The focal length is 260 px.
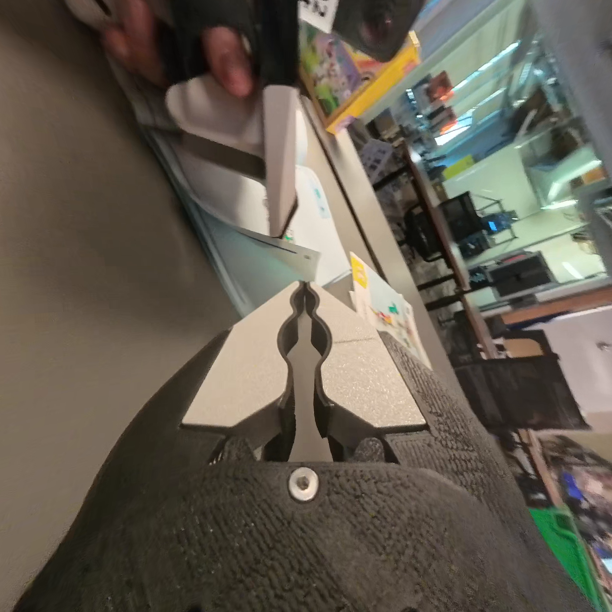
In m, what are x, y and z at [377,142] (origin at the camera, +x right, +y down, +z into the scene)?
(0.593, -1.360, 2.129)

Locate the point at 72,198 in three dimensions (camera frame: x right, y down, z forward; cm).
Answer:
(-9.5, -4.4, 10.5)

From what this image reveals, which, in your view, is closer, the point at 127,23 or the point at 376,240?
the point at 127,23

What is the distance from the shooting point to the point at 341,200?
0.34 metres

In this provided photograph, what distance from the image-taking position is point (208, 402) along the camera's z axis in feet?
0.23

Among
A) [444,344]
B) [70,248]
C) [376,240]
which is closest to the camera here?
[70,248]

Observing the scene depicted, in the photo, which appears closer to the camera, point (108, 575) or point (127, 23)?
point (108, 575)

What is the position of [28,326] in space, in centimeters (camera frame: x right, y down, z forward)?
(-9.0, 0.7, 8.3)

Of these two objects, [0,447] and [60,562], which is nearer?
[60,562]

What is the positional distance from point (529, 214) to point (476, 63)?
9.334ft

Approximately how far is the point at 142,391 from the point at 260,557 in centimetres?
8.3

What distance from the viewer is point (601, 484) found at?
12.235 feet

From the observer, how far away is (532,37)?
4.04 meters

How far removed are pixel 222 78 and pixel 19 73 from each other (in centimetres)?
8.1

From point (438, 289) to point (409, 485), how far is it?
536.7cm

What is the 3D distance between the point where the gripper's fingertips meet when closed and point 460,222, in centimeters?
314.5

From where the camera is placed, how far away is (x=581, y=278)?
463.2 centimetres

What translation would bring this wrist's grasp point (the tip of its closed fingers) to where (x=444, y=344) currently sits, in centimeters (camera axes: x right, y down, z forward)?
(206.0, 58.1, 367.4)

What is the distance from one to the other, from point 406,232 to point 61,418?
9.839 feet

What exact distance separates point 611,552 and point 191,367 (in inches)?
214.40

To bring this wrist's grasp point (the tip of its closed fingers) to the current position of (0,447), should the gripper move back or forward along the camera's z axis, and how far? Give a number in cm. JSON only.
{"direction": "back", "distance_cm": 8.2}

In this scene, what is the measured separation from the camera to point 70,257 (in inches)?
3.85

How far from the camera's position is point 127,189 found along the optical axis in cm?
12.4

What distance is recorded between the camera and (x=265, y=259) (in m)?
0.18

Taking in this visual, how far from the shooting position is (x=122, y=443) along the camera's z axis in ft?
0.20

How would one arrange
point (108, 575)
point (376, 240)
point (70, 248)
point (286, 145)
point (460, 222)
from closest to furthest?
point (108, 575), point (70, 248), point (286, 145), point (376, 240), point (460, 222)

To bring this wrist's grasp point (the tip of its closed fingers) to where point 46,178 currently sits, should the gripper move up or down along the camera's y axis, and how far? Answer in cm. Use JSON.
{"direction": "up", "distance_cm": 3.6}
